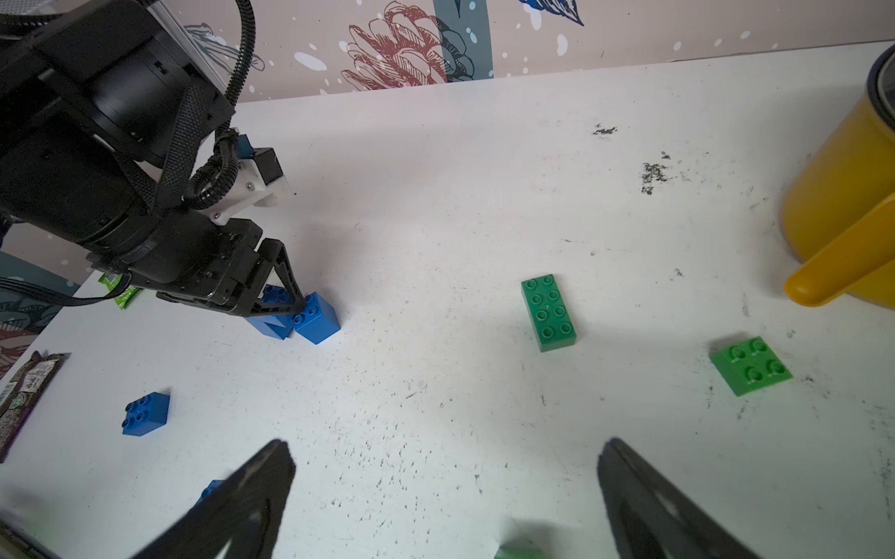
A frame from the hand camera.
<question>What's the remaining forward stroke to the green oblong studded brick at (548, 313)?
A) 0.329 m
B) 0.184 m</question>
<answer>B</answer>
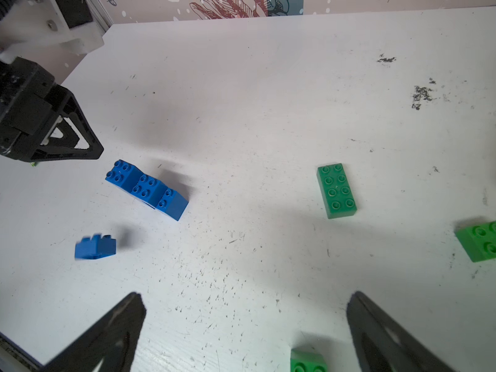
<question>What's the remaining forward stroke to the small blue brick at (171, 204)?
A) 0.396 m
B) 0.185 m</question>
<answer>B</answer>
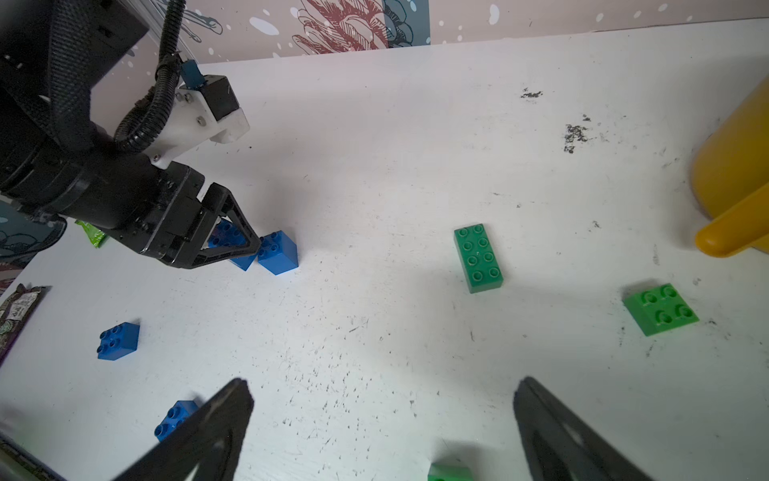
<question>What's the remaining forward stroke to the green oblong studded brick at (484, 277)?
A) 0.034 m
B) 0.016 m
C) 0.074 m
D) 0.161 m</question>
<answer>D</answer>
